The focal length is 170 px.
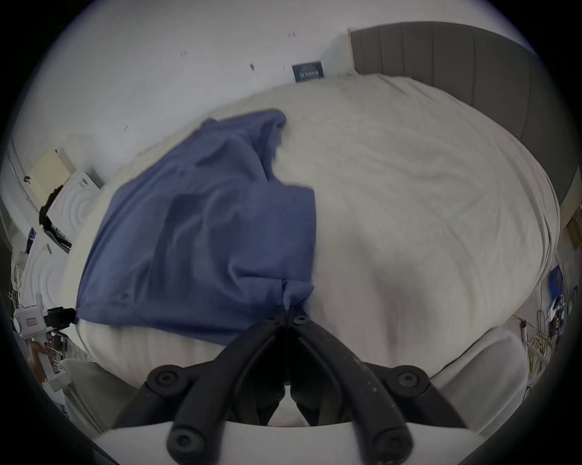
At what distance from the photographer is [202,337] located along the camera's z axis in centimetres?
11.6

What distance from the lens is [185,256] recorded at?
0.521ft

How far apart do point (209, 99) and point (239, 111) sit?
0.623 meters

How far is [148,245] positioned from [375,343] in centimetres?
28.6

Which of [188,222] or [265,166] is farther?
[265,166]

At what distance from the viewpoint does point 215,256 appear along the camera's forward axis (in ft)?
0.479

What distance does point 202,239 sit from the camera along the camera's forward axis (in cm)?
15.9

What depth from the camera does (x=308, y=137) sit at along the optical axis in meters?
0.237

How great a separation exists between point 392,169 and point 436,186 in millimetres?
54

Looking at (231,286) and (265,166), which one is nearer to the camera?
(231,286)

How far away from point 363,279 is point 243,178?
17.3 cm

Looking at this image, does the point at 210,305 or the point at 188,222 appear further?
the point at 188,222

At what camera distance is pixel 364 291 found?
111 mm

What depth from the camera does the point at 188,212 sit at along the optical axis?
0.197 meters

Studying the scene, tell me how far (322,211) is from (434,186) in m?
0.129

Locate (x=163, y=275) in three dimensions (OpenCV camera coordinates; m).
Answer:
(-0.140, 0.047, 0.152)

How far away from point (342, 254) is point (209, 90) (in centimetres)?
118.9

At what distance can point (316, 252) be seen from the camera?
13.6 cm

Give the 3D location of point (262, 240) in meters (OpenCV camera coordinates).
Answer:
(-0.024, 0.006, 0.147)

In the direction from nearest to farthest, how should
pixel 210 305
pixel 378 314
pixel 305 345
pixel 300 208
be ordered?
1. pixel 305 345
2. pixel 378 314
3. pixel 210 305
4. pixel 300 208

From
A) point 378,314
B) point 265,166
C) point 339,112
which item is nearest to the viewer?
point 378,314

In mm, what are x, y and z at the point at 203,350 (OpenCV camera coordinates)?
(-75, 100, 113)

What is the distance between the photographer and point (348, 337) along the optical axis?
0.327 ft
